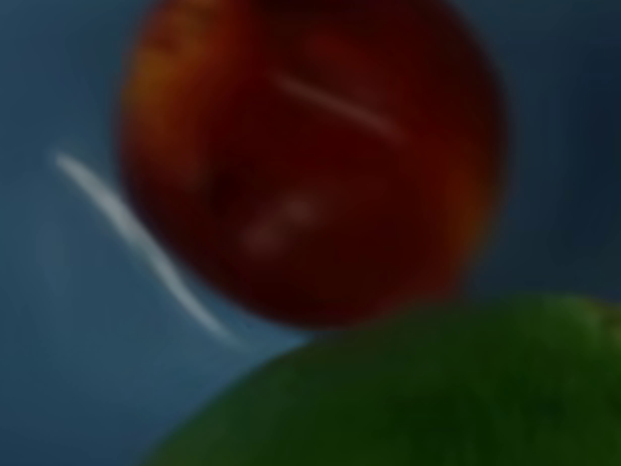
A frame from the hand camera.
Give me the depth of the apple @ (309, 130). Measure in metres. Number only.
0.217

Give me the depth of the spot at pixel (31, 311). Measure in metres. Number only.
0.288

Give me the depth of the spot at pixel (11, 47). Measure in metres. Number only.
0.278

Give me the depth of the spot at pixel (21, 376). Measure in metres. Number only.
0.282

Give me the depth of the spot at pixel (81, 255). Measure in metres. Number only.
0.291

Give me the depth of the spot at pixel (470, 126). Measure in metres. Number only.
0.233

